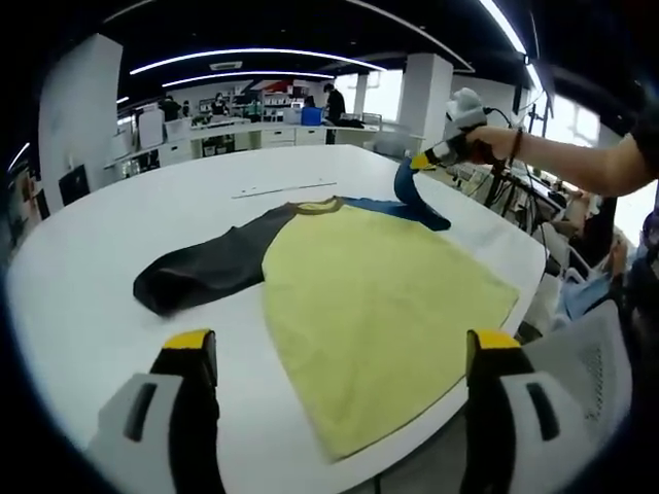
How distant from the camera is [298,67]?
4.736 metres

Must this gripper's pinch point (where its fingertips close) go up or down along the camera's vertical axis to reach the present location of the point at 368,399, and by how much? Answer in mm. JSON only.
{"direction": "down", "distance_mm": 96}

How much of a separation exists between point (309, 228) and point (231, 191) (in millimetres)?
293

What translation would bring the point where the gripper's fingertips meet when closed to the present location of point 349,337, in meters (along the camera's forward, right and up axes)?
(0.100, 0.014, -0.053)

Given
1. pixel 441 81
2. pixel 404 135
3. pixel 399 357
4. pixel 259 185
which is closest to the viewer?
pixel 399 357

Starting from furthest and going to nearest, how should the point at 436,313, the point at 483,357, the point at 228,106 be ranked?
the point at 228,106 → the point at 436,313 → the point at 483,357

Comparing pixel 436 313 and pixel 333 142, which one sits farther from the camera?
pixel 333 142

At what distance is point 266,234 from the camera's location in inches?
14.39

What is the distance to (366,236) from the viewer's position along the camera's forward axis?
0.389 metres

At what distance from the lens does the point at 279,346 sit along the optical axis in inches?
8.14

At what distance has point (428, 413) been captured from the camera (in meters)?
0.150

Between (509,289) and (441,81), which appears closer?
(509,289)

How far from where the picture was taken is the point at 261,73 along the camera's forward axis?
4.449m

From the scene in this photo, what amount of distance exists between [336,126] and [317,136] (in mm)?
365

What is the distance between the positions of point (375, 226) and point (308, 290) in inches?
8.02

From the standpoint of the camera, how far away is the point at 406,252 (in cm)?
35.8

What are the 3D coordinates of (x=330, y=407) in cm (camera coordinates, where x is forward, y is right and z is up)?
(15.7, -0.9, -14.9)

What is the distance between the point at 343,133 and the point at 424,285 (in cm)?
292.7

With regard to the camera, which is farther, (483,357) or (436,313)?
(436,313)

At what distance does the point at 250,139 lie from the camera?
2.393 meters

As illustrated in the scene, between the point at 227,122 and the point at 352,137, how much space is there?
10.031ft

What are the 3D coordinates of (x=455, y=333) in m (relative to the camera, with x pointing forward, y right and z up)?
(0.228, 0.146, -0.114)

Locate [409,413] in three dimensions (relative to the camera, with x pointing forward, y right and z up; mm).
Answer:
(151, 66, -161)

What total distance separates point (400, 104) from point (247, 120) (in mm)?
3396

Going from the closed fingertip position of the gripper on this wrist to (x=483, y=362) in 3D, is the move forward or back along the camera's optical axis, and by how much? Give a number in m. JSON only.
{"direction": "back", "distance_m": 0.058}

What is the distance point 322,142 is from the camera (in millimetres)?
2416

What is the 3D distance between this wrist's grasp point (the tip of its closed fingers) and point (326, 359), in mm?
102
